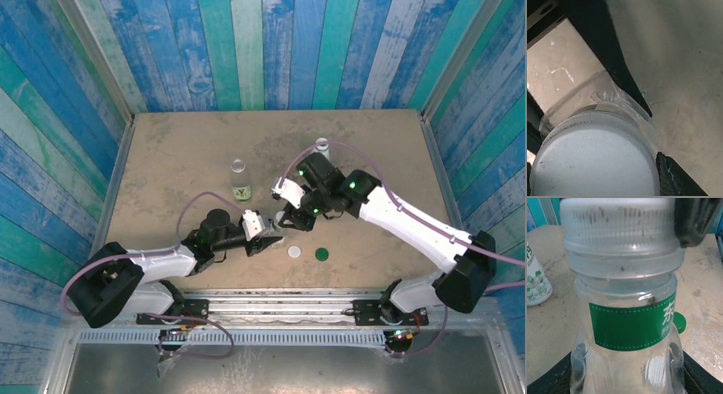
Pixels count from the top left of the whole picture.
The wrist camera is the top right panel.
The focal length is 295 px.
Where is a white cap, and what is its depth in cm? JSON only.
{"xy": [593, 185], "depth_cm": 8.0}
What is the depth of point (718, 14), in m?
0.28
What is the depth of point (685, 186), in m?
0.07
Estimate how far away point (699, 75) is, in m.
0.28
